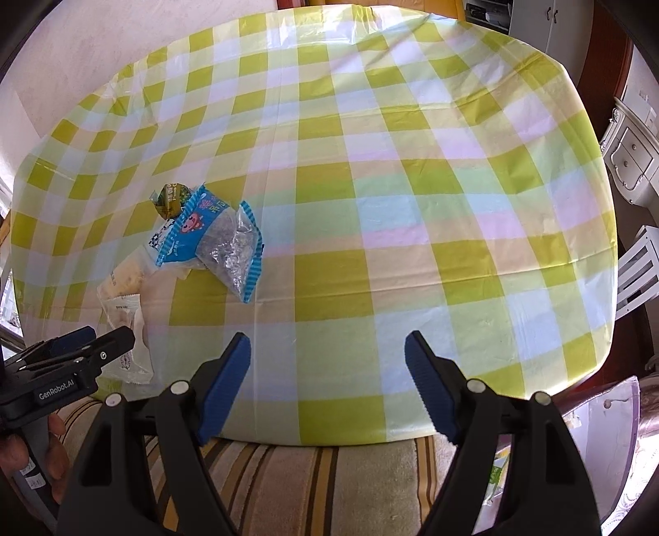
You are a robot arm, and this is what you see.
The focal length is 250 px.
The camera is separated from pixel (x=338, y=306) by 18.1 cm.
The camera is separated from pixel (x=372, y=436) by 13.8 cm.
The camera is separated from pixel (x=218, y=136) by 31.1 cm.
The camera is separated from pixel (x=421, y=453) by 13.1 cm.
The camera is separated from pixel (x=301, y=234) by 21.3 cm.
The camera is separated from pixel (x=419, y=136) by 26.4 cm.
